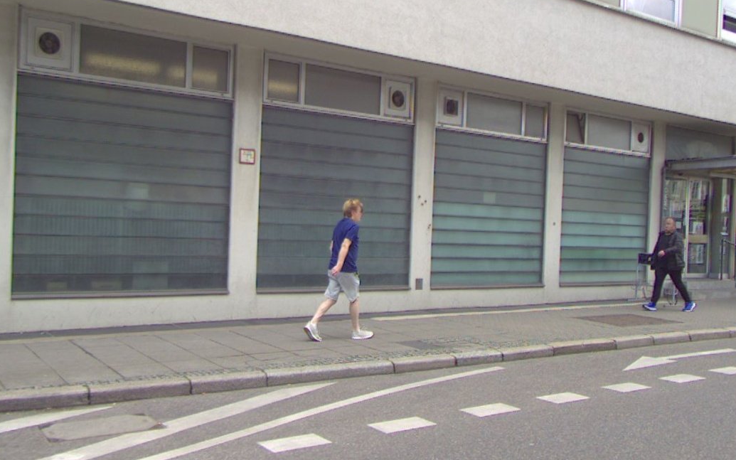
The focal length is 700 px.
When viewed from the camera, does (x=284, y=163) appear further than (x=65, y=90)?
Yes

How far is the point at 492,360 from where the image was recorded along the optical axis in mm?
8227

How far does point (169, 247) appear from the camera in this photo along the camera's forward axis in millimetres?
9499

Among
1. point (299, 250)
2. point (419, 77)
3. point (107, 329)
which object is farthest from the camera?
point (419, 77)

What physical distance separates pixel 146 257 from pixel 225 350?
2.49 meters

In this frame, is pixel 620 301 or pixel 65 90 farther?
pixel 620 301

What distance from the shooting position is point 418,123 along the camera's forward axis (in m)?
12.0

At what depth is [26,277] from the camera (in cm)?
824

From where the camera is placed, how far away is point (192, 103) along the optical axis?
31.1ft

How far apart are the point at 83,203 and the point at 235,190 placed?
211 cm

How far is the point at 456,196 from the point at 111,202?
6.18m

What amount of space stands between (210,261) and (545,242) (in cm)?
706

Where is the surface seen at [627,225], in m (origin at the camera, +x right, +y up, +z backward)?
(5.52, 0.09, -15.83)

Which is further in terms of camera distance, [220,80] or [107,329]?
[220,80]

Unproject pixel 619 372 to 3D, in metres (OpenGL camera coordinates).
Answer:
(2.69, -1.49, -7.96)

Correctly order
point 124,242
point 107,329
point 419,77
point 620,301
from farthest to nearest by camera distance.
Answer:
point 620,301 → point 419,77 → point 124,242 → point 107,329

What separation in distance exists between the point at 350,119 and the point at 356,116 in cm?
11

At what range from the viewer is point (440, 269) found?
41.0 feet

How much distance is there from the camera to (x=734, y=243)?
1849 centimetres

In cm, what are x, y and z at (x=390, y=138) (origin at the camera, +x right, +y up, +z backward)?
(35, 145, -1176)

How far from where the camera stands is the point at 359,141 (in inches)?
445

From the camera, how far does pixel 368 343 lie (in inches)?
326

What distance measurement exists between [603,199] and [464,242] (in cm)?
404
